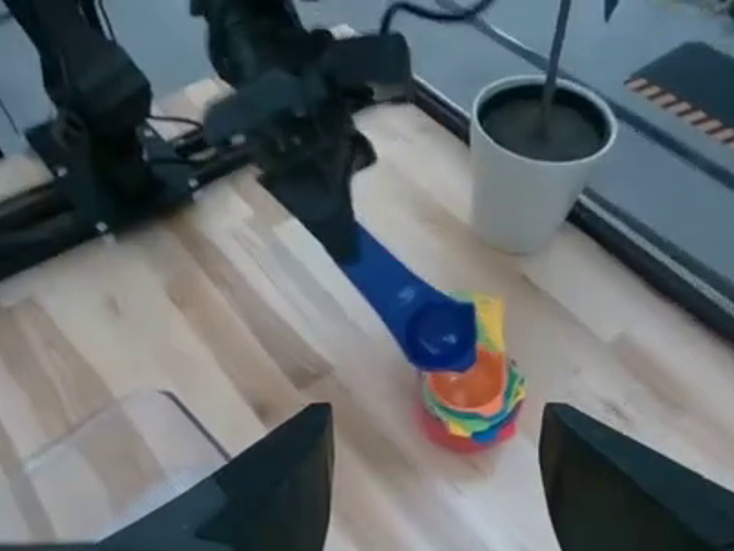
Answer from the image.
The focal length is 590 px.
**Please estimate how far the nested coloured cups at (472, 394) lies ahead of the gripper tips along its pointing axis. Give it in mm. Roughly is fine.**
323 millimetres.

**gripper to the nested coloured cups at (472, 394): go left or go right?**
Right.

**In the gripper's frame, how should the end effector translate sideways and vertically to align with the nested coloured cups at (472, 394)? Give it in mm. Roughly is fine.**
Right 58 millimetres, then down 156 millimetres.

